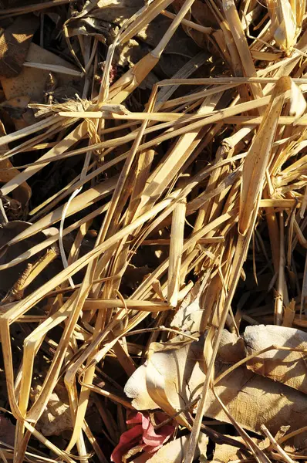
Would a ruler show the pink cloth piece as wider than 0.5 inches? Yes.
Work out how far the pink cloth piece is from the camera's viewpoint. (in inches) Just the number. 24.6
